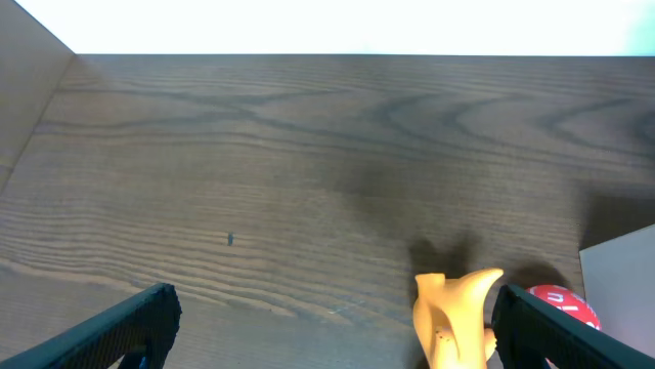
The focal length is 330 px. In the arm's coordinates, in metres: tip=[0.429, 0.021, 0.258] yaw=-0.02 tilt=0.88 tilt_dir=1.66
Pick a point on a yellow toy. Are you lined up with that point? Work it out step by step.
Yellow toy: at (457, 343)
Where the gripper would land if lowered straight down: (360, 324)
Error right in the picture ≈ 0.077 m
Error up in the picture ≈ -0.015 m
Picture right, in the arm's axes = (cos(yaw), sin(yaw)) = (cos(-0.02), sin(-0.02)) = (1.000, -0.020)
Picture up, in the arm's axes = (-sin(yaw), cos(yaw)) = (0.020, 1.000)
Move = error right × picture right + error up × picture up = 0.077 × (1.000, -0.020) + (-0.015) × (0.020, 1.000) = (0.077, -0.017) m
Target = tip + move = (0.429, 0.021) + (0.077, -0.017) = (0.506, 0.004) m
Length of the move = √(0.077² + (-0.017)²) = 0.079 m
Lined up (within 0.02 m)? 0.079 ≥ 0.02, so no
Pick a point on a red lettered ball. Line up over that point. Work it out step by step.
Red lettered ball: at (554, 293)
Where the gripper would land if lowered straight down: (360, 324)
Error right in the picture ≈ 0.163 m
Error up in the picture ≈ 0.022 m
Picture right, in the arm's axes = (cos(yaw), sin(yaw)) = (cos(-0.02), sin(-0.02)) = (1.000, -0.020)
Picture up, in the arm's axes = (-sin(yaw), cos(yaw)) = (0.020, 1.000)
Move = error right × picture right + error up × picture up = 0.163 × (1.000, -0.020) + 0.022 × (0.020, 1.000) = (0.163, 0.019) m
Target = tip + move = (0.429, 0.021) + (0.163, 0.019) = (0.592, 0.040) m
Length of the move = √(0.163² + 0.019²) = 0.164 m
Lined up to begin with (within 0.02 m)? 0.164 ≥ 0.02, so no
